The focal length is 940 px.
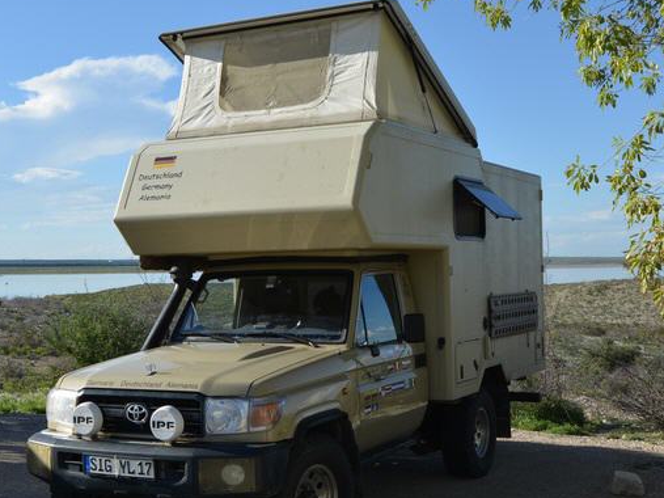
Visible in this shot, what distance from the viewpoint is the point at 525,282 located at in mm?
10742

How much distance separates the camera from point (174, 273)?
789cm

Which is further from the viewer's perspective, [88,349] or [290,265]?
[88,349]

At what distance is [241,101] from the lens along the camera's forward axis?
8.11 m

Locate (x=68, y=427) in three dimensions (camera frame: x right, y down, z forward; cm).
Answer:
(-182, 123, 639)

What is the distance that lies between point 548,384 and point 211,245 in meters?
9.70

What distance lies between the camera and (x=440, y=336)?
841 cm

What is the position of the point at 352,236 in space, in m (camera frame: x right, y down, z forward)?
(0.15, -0.09, 6.91)

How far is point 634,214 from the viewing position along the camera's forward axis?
7756mm

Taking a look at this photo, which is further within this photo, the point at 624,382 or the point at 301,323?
the point at 624,382

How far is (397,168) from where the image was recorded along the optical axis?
7546 mm

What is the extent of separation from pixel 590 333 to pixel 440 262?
2096 centimetres

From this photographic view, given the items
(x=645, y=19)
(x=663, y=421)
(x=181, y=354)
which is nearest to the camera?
(x=181, y=354)

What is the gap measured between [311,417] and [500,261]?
419cm

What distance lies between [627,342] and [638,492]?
48.9 feet

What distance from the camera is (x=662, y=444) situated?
37.5ft

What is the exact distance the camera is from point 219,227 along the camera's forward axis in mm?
7265

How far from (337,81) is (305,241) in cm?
155

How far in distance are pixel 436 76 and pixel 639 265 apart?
8.61 feet

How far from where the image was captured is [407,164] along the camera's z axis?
7.75 meters

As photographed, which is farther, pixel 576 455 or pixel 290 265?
pixel 576 455

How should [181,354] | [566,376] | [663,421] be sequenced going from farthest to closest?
[566,376] → [663,421] → [181,354]

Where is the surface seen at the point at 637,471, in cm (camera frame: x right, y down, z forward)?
(300, 219, 952)
